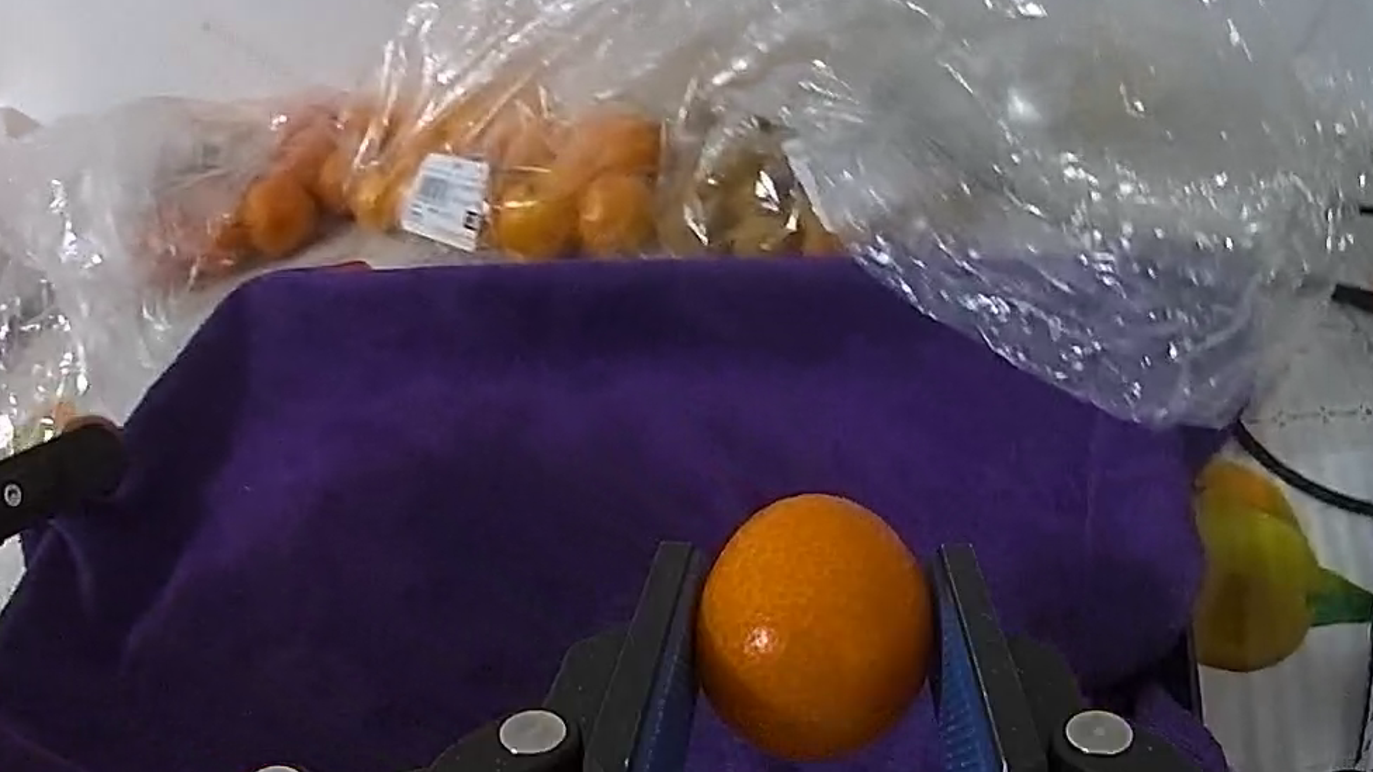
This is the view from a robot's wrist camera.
The orange at (817, 606) less wide than 7cm? (yes/no) -> Yes
I'd like to know the distance between the orange at (817, 606) and the towel at (388, 492). Tell me briefly. -> My estimate is 19.8cm.
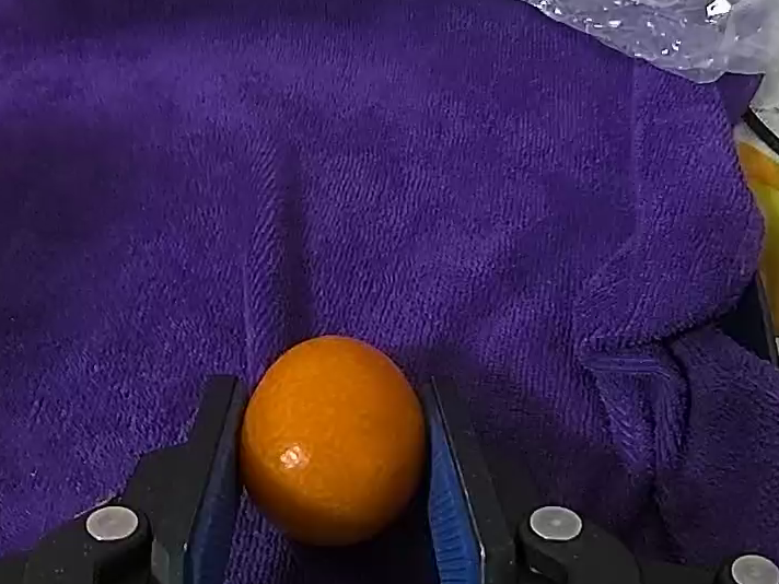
I'd like to know the distance between the orange at (334, 420) and the purple towel at (55, 188). Tell me briefly. -> My estimate is 11.9cm.
